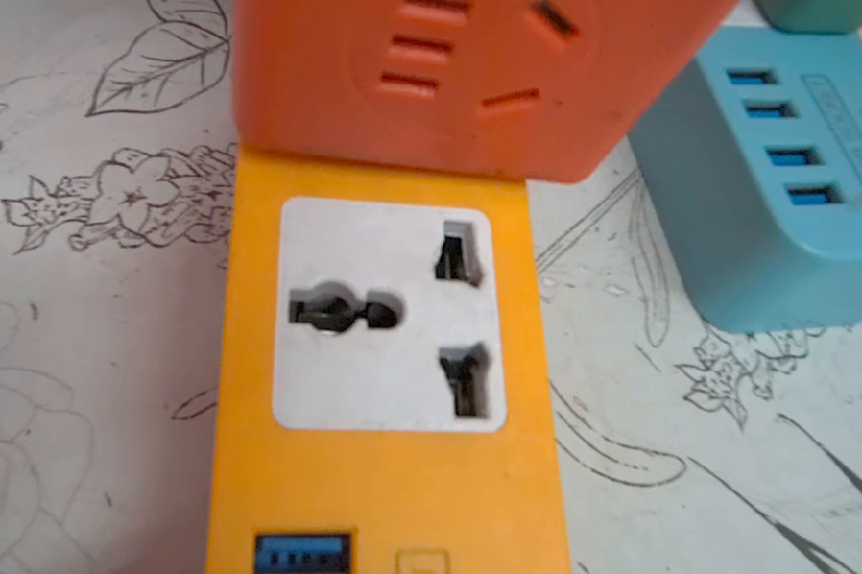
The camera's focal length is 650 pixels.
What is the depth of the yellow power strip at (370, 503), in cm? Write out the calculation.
Real size ≈ 4.5 cm
Edge pixels: (211, 503), (563, 503)
Size in pixels = 563 - 211 = 352 px
Distance from the camera = focal length · real size / size in pixels = 650 · 4.5 / 352 = 8.3 cm
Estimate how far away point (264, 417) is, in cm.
8.3
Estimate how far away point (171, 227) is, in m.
0.140
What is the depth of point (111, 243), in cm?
13.6
